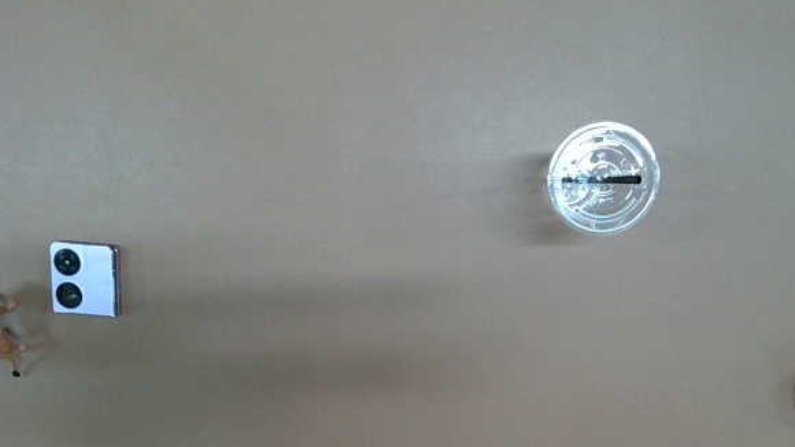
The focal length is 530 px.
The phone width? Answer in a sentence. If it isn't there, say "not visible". The span of the phone from edge to edge is 3.2in.
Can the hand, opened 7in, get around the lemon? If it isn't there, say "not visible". not visible
